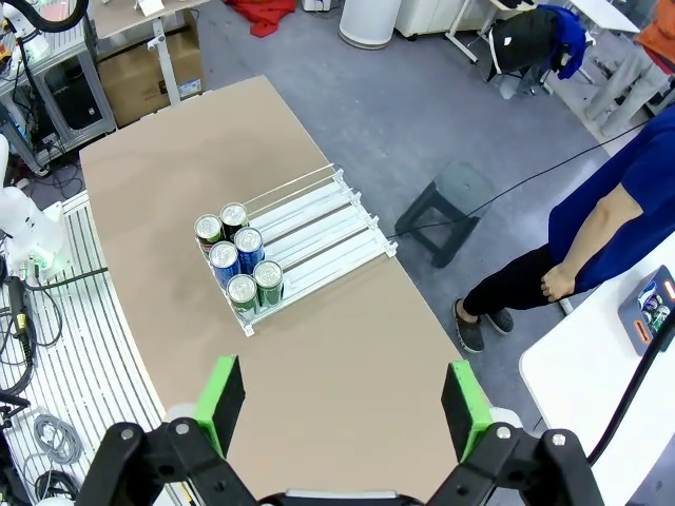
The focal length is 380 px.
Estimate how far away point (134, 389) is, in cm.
78.4
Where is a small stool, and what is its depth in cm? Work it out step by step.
Location: (460, 189)
Edges: (424, 191), (471, 231)
Apparent size = √((471 − 424)² + (231 − 191)²) = 62 px
True size ≈ 27.3 cm
Distance from the camera = focal length × true size / apparent size = 380 × 27.3 / 62 = 167.3 cm
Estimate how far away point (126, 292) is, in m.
0.745
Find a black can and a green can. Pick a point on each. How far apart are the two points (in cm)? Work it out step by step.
Black can: at (233, 215), depth ≈ 70.9 cm
Green can: at (268, 274), depth ≈ 65.7 cm
Offset in the image plane ≈ 13.6 cm
Depth offset = 70.9 − 65.7 = 5.2 cm
Total distance = √(offset in the image plane² + depth offset²) = √(13.6² + 5.2²) = 14.6 cm
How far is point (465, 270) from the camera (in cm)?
190.3
